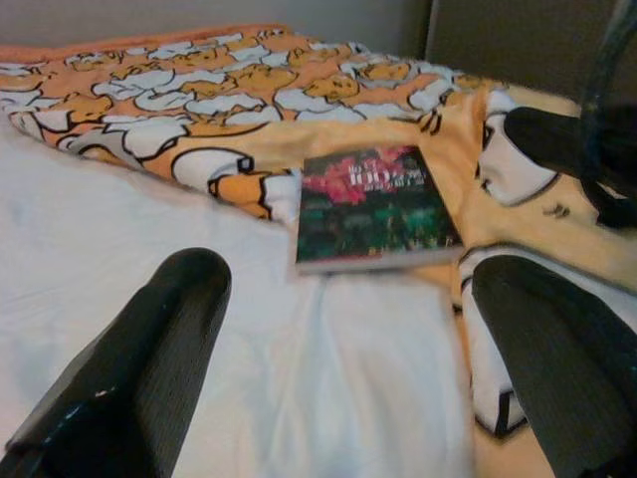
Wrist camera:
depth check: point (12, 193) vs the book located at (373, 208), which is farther point (12, 193)
